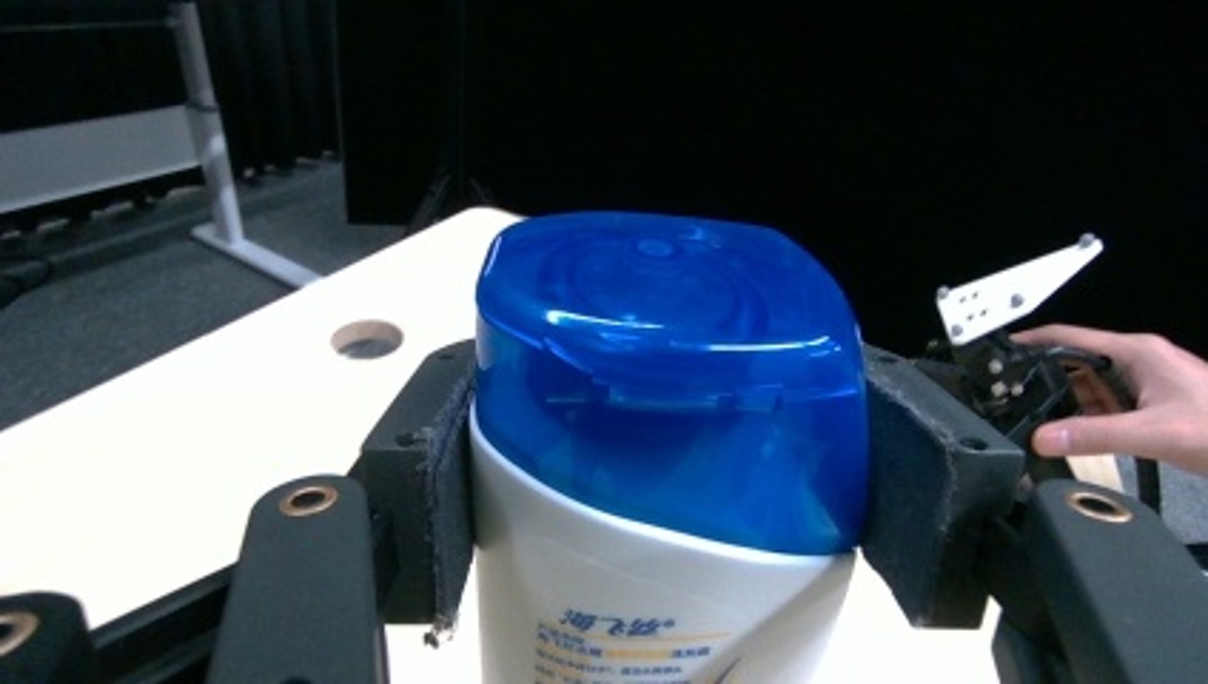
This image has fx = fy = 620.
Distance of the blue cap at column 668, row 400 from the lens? Close to 2.7 inches.
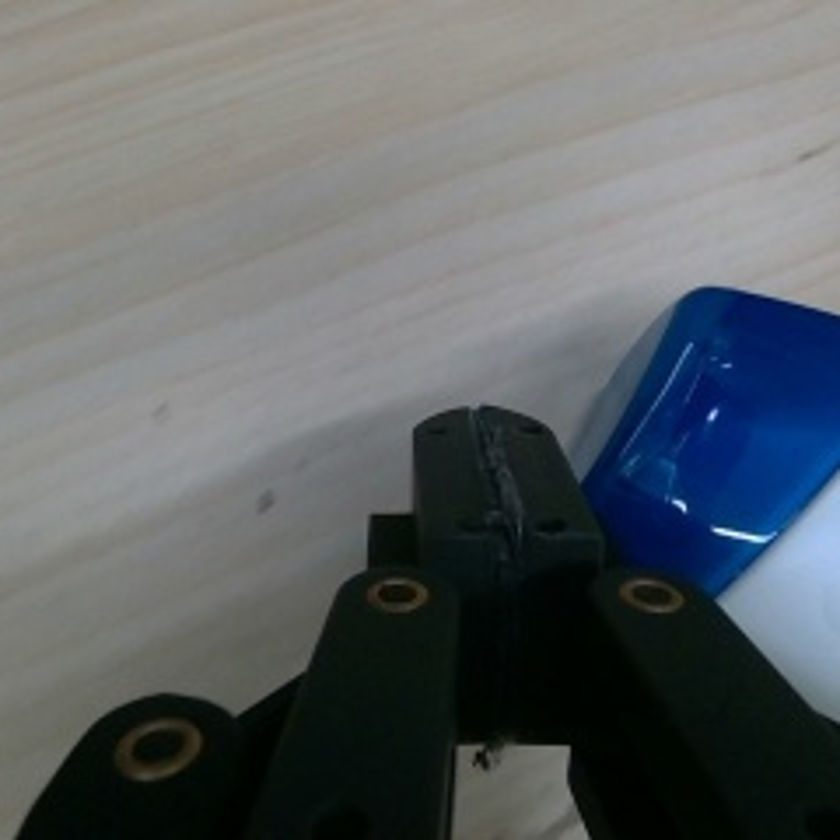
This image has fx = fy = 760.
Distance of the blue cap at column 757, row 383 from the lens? Close to 4.0 inches.
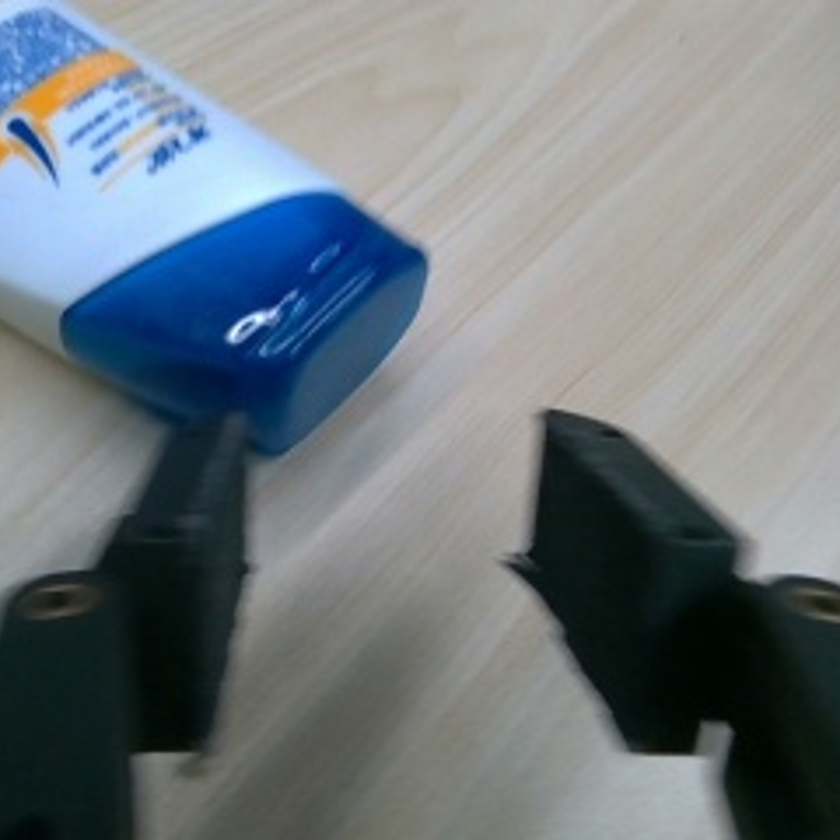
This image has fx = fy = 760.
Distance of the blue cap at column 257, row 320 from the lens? Close to 4.7 inches.
